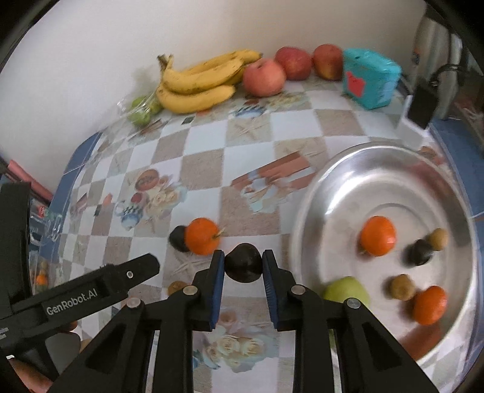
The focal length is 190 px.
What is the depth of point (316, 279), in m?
0.142
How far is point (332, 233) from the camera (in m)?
0.161
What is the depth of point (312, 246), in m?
0.151
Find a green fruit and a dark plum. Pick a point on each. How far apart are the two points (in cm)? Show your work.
Green fruit: pixel (347, 290), depth ≈ 11.1 cm
Dark plum: pixel (243, 267), depth ≈ 12.2 cm
Offset in the image plane ≈ 8.0 cm
Depth offset = 12.2 − 11.1 = 1.1 cm
Straight-line distance = √(offset in the image plane² + depth offset²) = √(8.0² + 1.1²) = 8.1 cm
